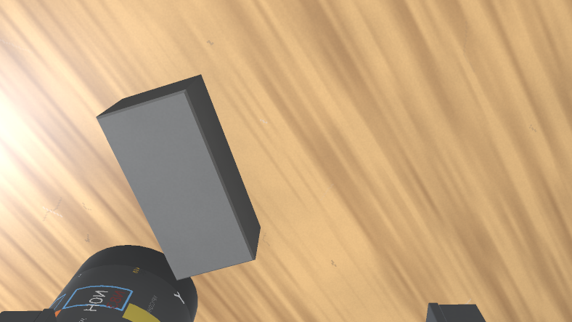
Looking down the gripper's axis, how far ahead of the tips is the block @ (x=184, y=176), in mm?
Around 61mm to go.

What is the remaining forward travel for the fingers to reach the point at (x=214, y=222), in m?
Roughly 0.061m ahead of the tips.

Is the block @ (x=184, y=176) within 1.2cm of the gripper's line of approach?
no

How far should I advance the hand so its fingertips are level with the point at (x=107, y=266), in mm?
Roughly 73mm.

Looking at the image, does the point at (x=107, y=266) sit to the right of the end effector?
no

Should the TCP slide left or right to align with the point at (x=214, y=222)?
I'm going with left.

